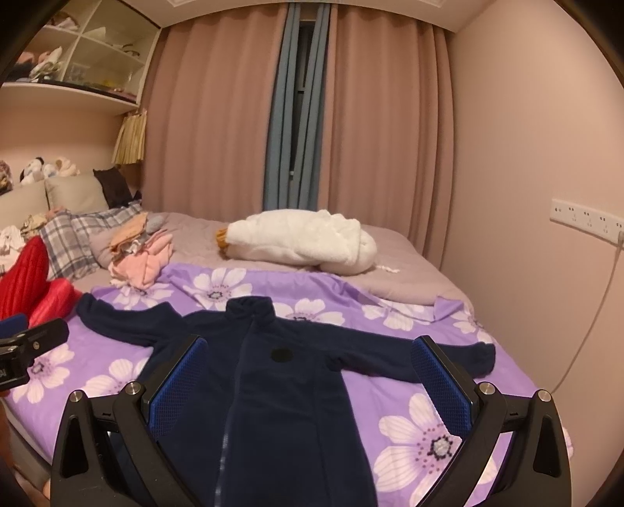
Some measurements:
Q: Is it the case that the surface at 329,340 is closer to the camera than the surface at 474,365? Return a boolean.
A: False
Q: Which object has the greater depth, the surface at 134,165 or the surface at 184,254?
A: The surface at 134,165
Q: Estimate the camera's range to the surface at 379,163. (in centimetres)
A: Approx. 124.6 centimeters
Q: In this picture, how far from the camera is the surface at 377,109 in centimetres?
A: Approx. 114.0 centimeters
